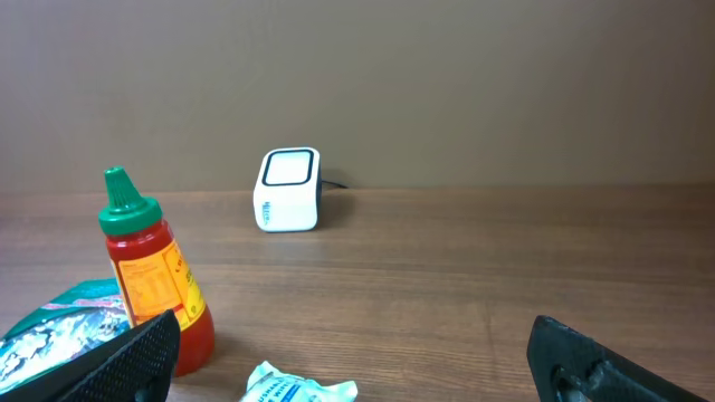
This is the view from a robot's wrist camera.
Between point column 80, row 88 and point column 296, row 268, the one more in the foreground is point column 296, row 268.
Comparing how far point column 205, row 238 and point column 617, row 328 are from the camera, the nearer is point column 617, row 328.
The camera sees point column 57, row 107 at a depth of 25 inches.
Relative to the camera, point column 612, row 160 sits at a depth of 22 inches.
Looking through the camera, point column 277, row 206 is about 20 inches away.
